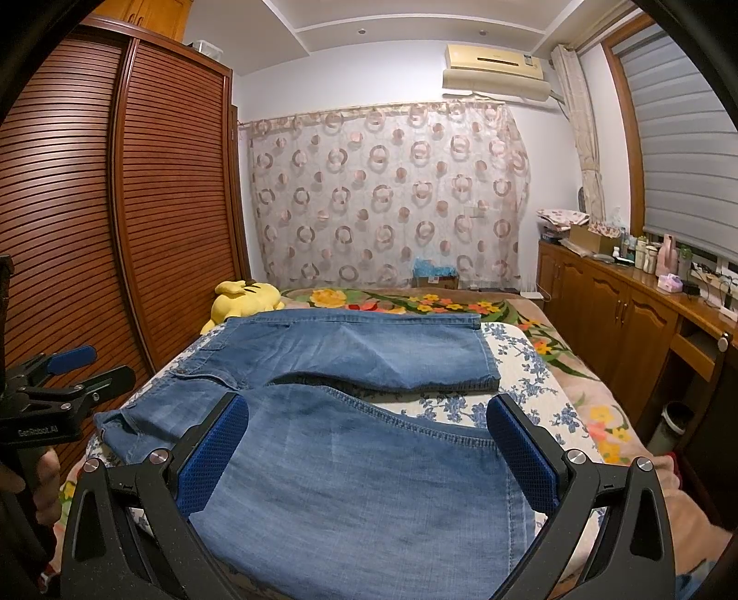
1. The spot at pixel (x=431, y=153) — depth? Round it.
About 191 cm
2. Which object has the greater depth, the spot at pixel (x=441, y=323) or the spot at pixel (x=171, y=204)?
The spot at pixel (x=171, y=204)
3. Check the photo: how much farther is the spot at pixel (x=304, y=305) than the spot at pixel (x=243, y=360)? Round it.
About 100 cm
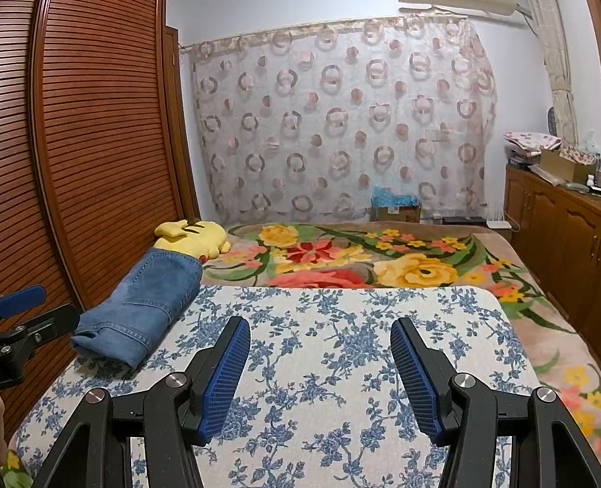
4. The spot at pixel (x=245, y=382) — depth? Round it.
About 35 cm
5. Which object has the greater depth, the spot at pixel (x=127, y=371) or the spot at pixel (x=544, y=183)?
The spot at pixel (x=544, y=183)
6. Check the photo: how much farther is the spot at pixel (x=379, y=119) than the spot at pixel (x=222, y=482)? Round it.
About 168 cm
